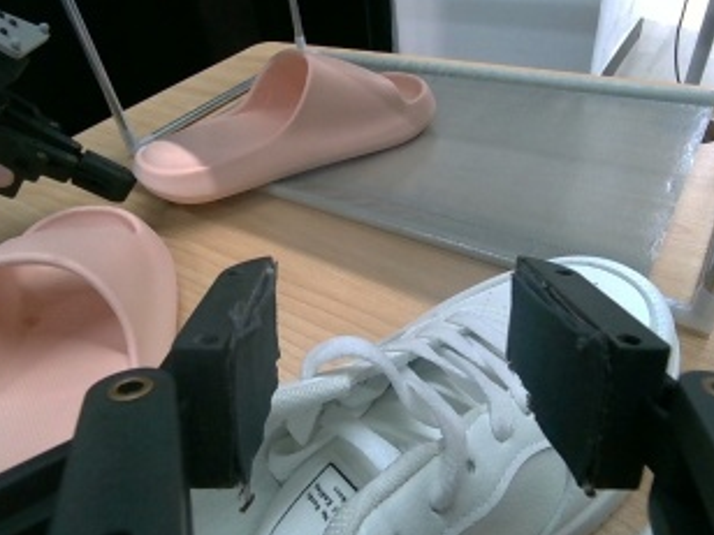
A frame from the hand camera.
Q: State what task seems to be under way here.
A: The robot seems to be picking up or arranging footwear, possibly to place it on a rack.
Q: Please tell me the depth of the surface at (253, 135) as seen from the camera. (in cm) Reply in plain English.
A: I'd estimate 40.1 cm.
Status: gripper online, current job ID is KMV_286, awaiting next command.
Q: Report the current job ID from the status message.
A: The current job ID is KMV_286.
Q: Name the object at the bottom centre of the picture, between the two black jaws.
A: It is a white shoe with laces.
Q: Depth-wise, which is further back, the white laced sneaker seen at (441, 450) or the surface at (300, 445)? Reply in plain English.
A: The surface at (300, 445) is farther.
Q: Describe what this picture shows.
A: A black robot gripper is positioned around a white lace-up shoe on a wooden surface, with two pink slides and a metal rack nearby.
